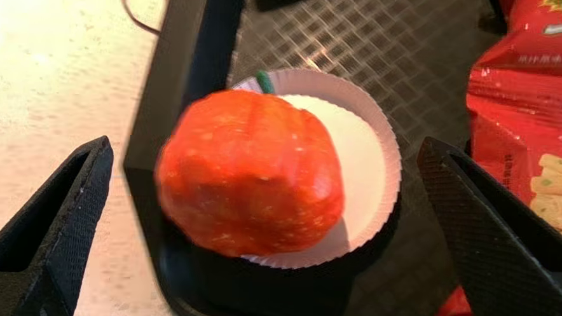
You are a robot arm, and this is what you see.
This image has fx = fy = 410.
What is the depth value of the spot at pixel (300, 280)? Roughly 22.9 cm
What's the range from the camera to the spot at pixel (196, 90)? Roughly 23.6 cm
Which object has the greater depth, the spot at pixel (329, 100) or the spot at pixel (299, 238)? The spot at pixel (329, 100)
